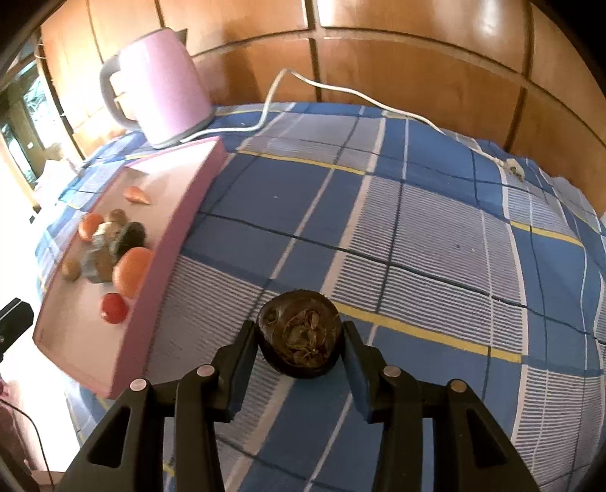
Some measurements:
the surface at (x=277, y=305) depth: 0.108 m
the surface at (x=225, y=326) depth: 0.146 m
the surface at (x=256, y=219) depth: 0.201 m
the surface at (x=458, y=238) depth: 0.170 m
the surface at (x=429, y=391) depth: 0.066 m
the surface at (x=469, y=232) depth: 0.172 m
